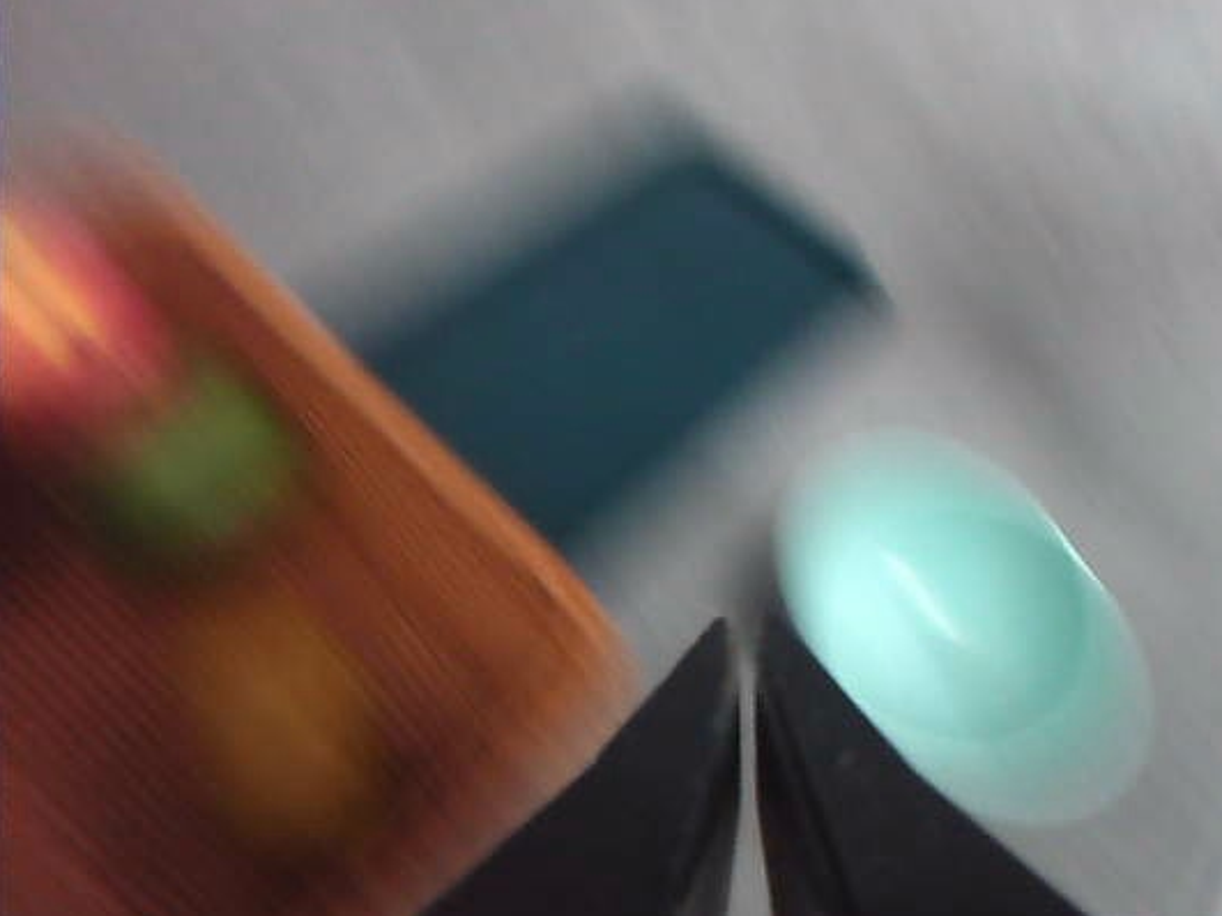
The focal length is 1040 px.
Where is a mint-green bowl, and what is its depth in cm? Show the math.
Pixel: (944, 601)
Opposite edges: (831, 462), (1107, 801)
Apparent size = sqrt((1107 - 831)**2 + (801 - 462)**2) = 437 px
True size ~ 17.7 cm
Distance from the camera = focal length * true size / apparent size = 1040 * 17.7 / 437 = 42.1 cm
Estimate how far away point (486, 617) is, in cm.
36.5
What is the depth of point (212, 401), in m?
0.37
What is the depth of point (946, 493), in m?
0.46
